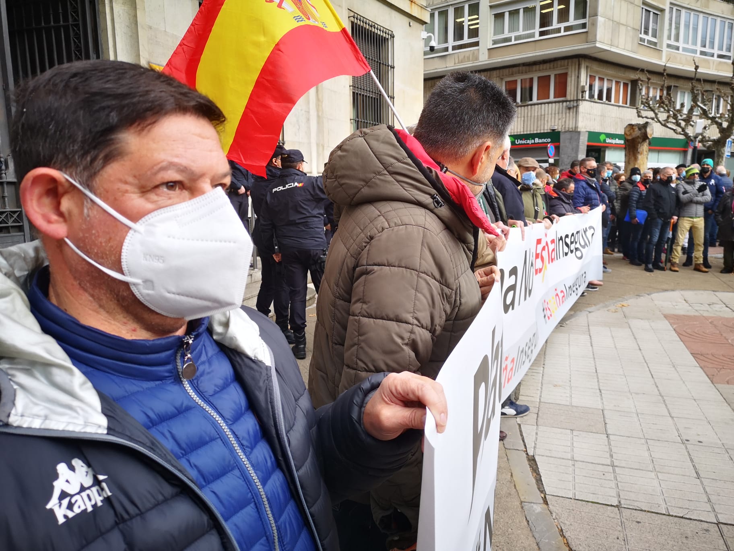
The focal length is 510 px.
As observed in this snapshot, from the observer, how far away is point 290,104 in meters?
2.59

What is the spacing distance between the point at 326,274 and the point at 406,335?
0.49 meters

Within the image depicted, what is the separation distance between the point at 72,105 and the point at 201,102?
0.81 feet

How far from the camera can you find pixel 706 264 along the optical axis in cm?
1097

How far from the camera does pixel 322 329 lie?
2061 millimetres

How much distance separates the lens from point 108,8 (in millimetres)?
5934

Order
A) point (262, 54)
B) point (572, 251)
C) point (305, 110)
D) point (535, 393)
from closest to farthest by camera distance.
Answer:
point (262, 54)
point (535, 393)
point (572, 251)
point (305, 110)

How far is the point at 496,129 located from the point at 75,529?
1976mm

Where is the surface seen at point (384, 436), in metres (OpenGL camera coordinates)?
(0.04, -0.41, -1.29)

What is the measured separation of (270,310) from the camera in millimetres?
6625

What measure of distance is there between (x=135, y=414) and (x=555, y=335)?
20.1ft

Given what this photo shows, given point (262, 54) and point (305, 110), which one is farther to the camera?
point (305, 110)

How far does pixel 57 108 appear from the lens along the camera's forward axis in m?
0.94

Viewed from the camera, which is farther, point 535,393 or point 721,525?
point 535,393

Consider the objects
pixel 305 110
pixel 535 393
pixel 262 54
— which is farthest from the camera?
pixel 305 110

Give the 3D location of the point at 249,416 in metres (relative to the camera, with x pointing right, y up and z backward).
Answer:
(-0.27, -0.33, -1.18)

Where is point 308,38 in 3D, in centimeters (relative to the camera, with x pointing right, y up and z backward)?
(-31, 125, -269)

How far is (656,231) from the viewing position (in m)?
10.5

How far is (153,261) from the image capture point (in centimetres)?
103

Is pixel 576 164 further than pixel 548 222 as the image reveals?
Yes

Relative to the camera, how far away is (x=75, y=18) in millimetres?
6098

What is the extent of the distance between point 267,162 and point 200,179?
1477mm

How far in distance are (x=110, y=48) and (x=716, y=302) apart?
30.3 feet
